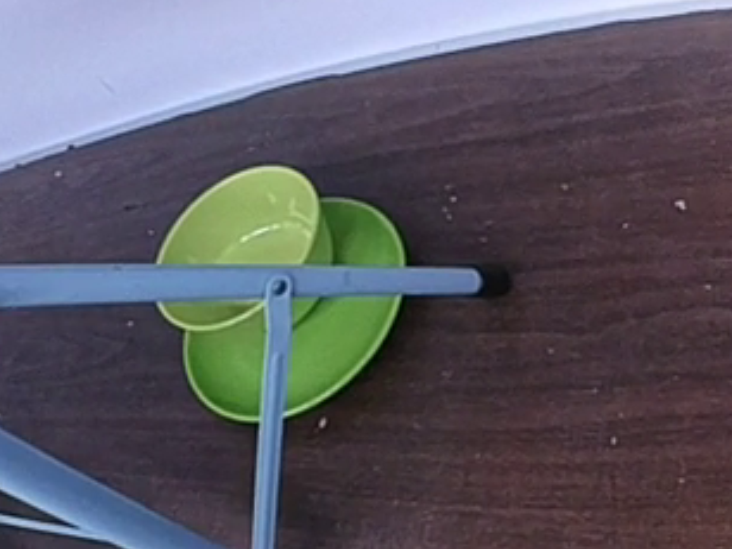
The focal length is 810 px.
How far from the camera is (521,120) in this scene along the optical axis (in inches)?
19.39

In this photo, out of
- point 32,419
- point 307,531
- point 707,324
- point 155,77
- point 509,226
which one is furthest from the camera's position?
point 155,77

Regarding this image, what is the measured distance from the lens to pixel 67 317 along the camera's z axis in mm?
607

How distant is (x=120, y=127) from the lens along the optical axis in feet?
2.44

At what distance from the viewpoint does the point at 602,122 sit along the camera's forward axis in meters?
0.46

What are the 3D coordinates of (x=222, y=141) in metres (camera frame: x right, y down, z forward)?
(-0.115, -0.108, 0.640)

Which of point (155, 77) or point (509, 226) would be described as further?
point (155, 77)

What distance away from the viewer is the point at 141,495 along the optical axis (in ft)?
1.52

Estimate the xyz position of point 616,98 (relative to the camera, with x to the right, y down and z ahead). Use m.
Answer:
(0.150, -0.109, 0.466)

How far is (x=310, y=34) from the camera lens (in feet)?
2.06

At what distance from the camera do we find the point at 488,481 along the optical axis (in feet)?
1.20

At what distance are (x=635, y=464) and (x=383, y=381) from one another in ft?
0.48

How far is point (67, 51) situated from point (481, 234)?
45.9 centimetres

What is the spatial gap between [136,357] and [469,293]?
0.26m

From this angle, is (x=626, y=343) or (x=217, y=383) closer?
(x=626, y=343)

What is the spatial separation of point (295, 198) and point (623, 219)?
191 millimetres

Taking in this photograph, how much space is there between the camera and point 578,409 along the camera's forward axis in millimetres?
365

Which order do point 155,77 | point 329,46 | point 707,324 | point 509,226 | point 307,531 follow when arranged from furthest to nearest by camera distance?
point 155,77
point 329,46
point 509,226
point 307,531
point 707,324

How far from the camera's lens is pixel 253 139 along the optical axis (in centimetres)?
61.8

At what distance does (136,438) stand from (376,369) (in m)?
0.17

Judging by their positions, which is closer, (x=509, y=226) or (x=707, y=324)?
(x=707, y=324)

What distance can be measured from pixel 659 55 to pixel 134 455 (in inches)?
16.34

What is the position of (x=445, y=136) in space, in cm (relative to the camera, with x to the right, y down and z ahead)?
(5.1, -8.9, 51.5)
